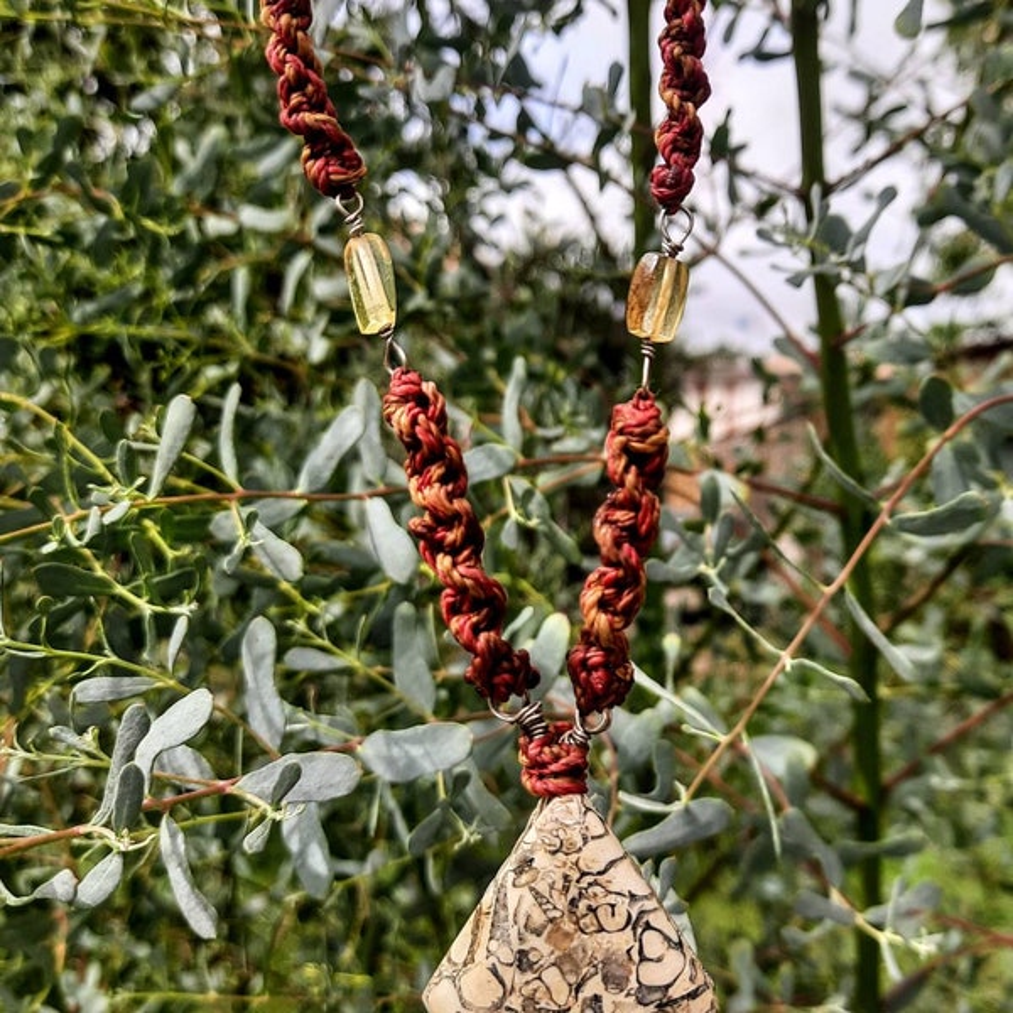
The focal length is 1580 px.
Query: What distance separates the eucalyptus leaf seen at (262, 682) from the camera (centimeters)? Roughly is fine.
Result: Maybe 25 centimeters.
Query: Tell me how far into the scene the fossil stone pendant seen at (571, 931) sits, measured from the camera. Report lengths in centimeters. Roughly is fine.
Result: Close to 23 centimeters.
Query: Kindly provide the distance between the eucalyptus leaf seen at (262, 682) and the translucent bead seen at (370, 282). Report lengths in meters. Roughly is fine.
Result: 0.07 meters
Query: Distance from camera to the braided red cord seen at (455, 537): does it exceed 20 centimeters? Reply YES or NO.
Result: YES
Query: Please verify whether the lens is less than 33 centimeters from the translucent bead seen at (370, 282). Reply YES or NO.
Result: YES
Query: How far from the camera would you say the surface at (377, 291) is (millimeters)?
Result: It's 248 millimeters away.
